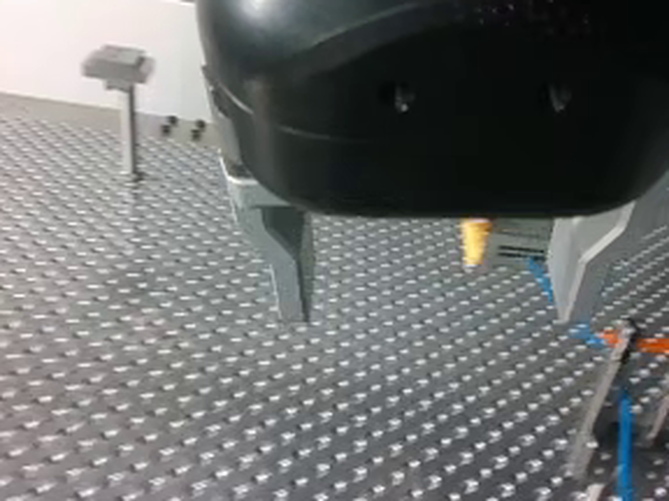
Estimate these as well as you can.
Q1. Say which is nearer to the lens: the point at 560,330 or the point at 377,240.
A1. The point at 560,330, it seems.

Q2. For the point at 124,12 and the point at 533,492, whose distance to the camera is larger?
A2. I'd go with the point at 124,12.

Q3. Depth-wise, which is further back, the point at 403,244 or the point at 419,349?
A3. Probably the point at 403,244.

